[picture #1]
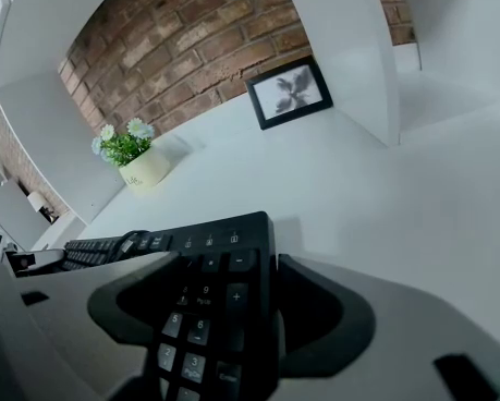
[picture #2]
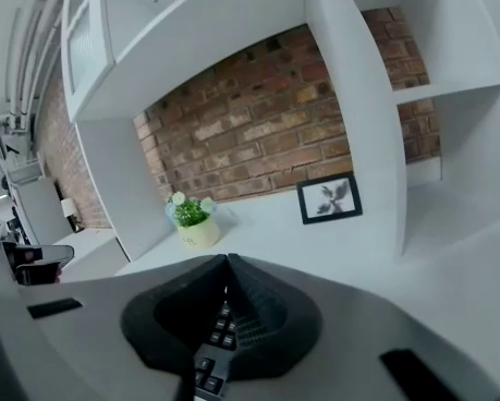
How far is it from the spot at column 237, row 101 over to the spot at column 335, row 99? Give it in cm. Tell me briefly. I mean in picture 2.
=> About 29.2 cm.
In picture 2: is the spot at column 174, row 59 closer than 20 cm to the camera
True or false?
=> False
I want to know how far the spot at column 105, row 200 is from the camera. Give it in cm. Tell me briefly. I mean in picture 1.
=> Close to 42.8 cm.
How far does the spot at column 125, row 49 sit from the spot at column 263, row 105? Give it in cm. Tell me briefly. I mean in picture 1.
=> approx 44.7 cm
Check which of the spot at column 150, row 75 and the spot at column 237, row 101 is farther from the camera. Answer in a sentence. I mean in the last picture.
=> I'd go with the spot at column 237, row 101.
